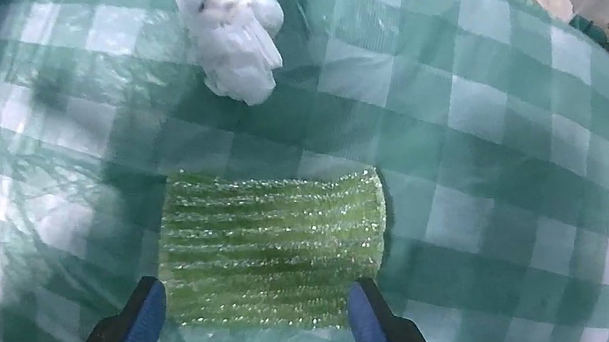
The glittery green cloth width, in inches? 2.8
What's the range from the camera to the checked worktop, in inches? 6.3
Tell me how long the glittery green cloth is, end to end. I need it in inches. 4.4
